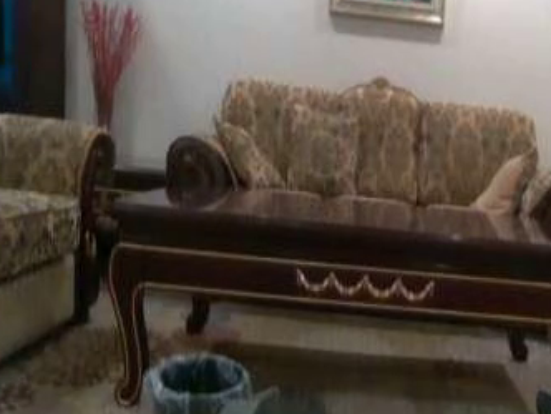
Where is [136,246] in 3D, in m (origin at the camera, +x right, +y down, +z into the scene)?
(-0.422, 0.095, 1.825)

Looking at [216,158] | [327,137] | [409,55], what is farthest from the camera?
[409,55]

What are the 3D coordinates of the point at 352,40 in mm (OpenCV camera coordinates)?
(535, -845, 3631)

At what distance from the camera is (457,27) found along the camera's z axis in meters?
3.505

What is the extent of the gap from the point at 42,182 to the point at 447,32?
2495 mm

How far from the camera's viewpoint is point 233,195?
232.9cm

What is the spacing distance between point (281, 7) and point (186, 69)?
70.7cm

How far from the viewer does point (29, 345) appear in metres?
2.318

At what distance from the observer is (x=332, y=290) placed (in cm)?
172.6

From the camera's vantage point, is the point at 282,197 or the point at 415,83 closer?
the point at 282,197

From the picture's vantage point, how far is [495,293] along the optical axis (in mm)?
1638

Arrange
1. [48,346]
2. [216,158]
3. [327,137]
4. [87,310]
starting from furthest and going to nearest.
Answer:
[327,137] → [216,158] → [87,310] → [48,346]

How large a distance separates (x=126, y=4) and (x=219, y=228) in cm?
247.4

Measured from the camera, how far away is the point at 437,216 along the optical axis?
2.092m

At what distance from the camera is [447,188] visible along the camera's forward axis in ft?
10.554

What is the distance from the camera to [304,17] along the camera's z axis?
144.63 inches

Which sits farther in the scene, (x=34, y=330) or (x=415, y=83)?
(x=415, y=83)

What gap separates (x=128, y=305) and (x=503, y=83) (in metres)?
2.733

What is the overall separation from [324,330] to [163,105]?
1837 millimetres

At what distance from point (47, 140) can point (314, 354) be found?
1306 millimetres

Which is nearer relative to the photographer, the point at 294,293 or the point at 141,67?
the point at 294,293

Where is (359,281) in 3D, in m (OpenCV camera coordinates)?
(0.275, 0.178, 1.713)

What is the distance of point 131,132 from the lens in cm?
390.0
